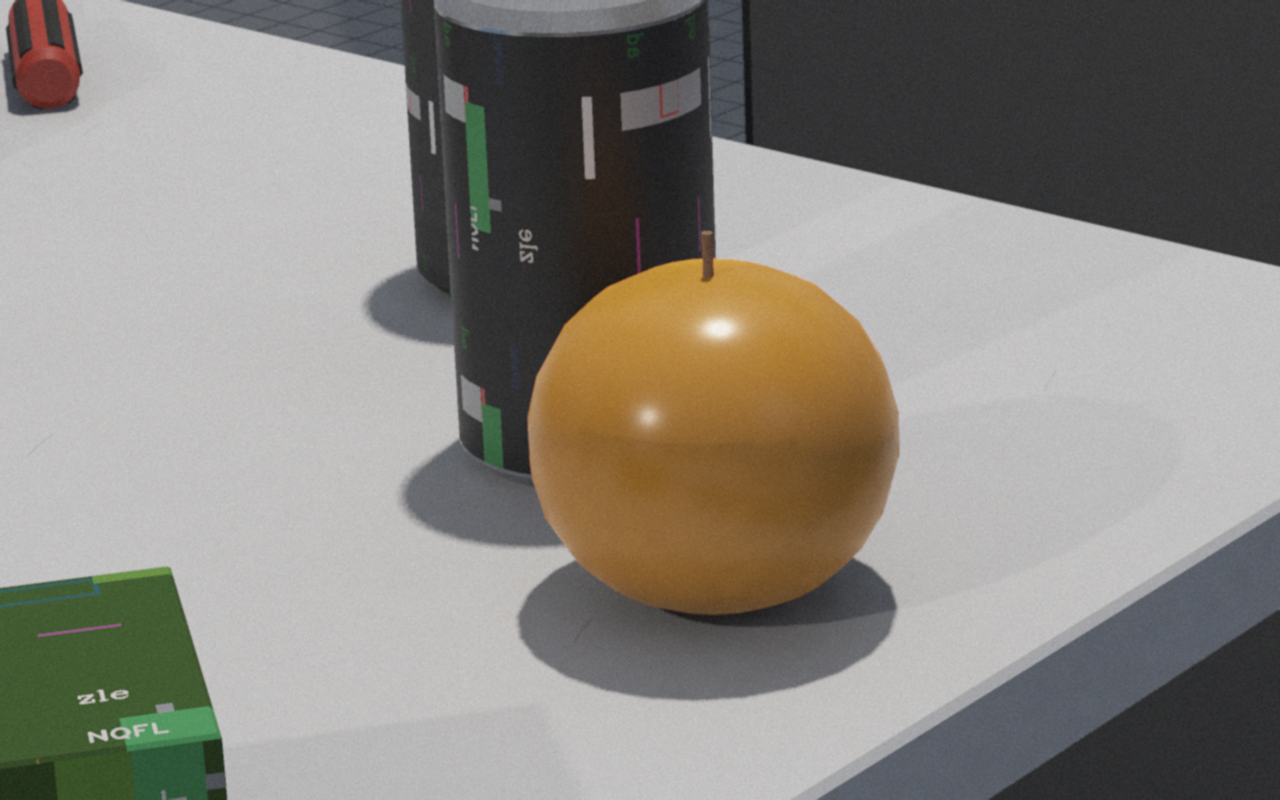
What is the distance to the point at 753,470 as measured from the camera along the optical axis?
83.3 centimetres

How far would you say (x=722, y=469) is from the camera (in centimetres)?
83.3

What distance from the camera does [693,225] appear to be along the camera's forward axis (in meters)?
0.931

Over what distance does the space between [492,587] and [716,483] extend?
84mm

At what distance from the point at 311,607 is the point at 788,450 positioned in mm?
126

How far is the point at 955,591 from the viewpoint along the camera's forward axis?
34.80 inches

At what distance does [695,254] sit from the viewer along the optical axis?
0.934 meters

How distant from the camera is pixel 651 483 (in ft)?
2.740

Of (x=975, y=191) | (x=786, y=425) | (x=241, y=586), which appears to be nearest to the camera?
(x=786, y=425)

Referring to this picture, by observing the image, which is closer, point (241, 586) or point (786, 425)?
point (786, 425)

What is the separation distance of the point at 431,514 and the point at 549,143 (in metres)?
0.097

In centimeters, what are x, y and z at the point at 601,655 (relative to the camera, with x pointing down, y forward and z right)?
(5.7, 86.0, -0.9)

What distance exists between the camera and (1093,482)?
93.9 centimetres

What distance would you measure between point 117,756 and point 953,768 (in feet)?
0.724

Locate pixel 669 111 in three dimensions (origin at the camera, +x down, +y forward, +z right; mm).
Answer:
(-68, 914, 7)

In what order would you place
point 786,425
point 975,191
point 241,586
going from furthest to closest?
point 975,191
point 241,586
point 786,425

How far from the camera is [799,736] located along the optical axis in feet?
2.689

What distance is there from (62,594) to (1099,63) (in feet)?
5.288

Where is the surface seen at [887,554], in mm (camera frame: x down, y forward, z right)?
(36, 904, 58)

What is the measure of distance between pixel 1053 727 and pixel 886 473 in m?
0.069

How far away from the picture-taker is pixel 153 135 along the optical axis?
121.8 centimetres

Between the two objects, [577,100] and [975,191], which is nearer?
[577,100]

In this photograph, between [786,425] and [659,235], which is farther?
[659,235]
